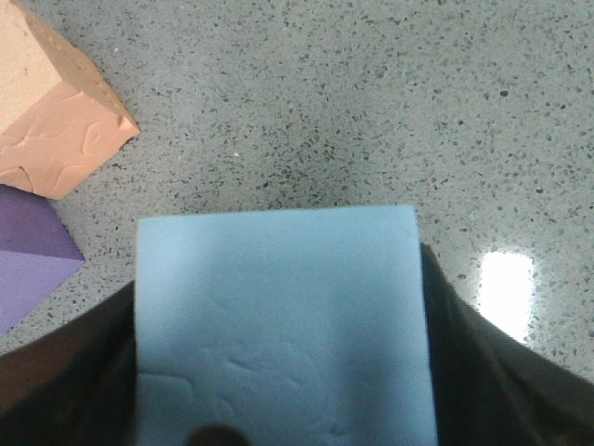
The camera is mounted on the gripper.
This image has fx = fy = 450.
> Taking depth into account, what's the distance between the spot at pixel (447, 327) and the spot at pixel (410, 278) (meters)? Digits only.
0.014
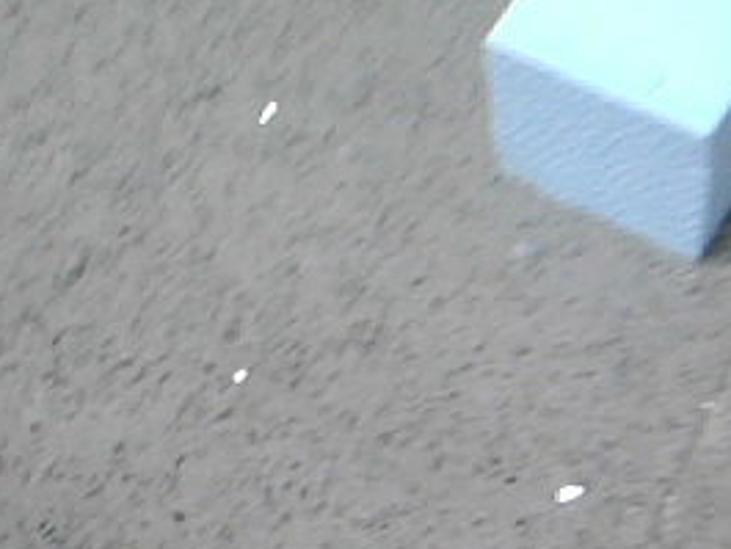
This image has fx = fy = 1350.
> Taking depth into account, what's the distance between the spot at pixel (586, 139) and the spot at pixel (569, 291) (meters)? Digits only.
0.043
